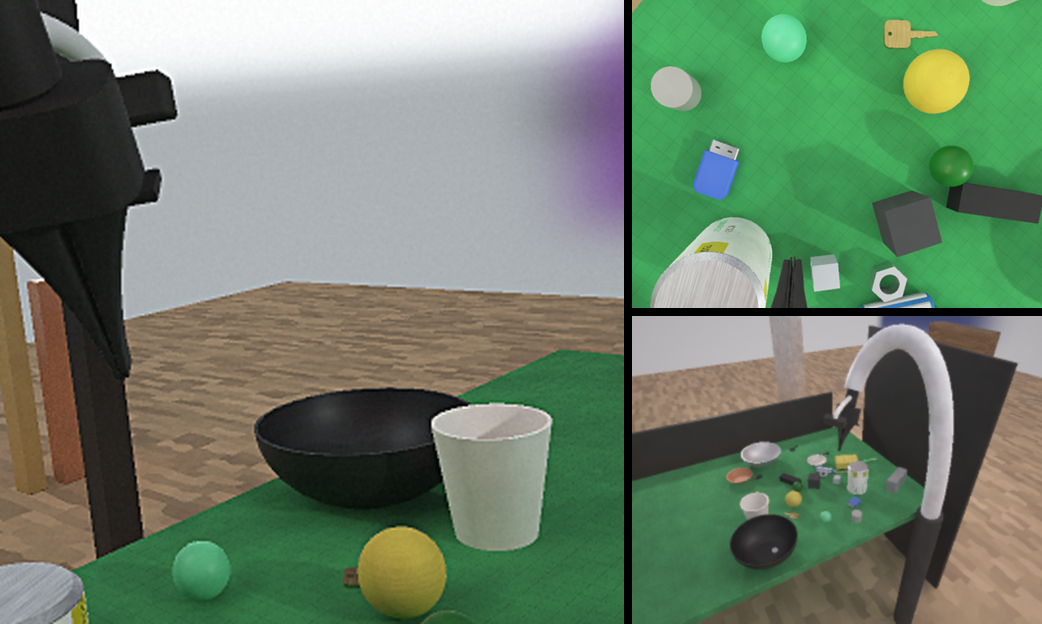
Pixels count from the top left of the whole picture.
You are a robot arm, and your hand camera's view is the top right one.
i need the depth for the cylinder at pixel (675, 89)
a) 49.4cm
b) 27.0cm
b
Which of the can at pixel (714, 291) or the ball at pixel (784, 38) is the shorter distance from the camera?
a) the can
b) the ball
a
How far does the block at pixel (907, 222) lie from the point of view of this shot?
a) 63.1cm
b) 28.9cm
b
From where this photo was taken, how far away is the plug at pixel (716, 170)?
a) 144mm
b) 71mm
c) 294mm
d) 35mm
c
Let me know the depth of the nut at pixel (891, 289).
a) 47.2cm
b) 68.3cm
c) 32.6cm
c
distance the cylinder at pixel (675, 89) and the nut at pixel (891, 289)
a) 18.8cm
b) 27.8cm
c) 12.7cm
b
